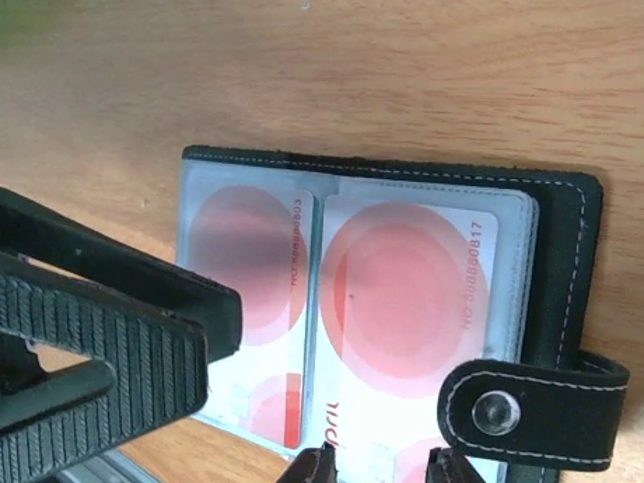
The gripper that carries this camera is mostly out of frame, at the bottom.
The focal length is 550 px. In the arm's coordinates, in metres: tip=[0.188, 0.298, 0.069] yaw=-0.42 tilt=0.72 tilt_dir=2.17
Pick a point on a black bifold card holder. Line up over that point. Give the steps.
Black bifold card holder: at (541, 413)
Spot straight below the gripper: (453, 434)
Offset right in the image ≈ 0.014 m
Offset up in the image ≈ 0.005 m
Image right, in the arm's axes = (cos(yaw), sin(yaw)) = (cos(-0.42), sin(-0.42)) = (0.913, -0.408)
Image up, in the arm's axes = (-sin(yaw), cos(yaw)) = (0.408, 0.913)
Move = offset right × image right + offset up × image up = 0.014 × (0.913, -0.408) + 0.005 × (0.408, 0.913) = (0.015, -0.001) m
Goal = tip + move = (0.188, 0.298) + (0.015, -0.001) = (0.203, 0.297) m
Length of the move = √(0.015² + (-0.001)²) = 0.015 m
Lined up before the move (within 0.02 m)? 0.015 < 0.02, so yes
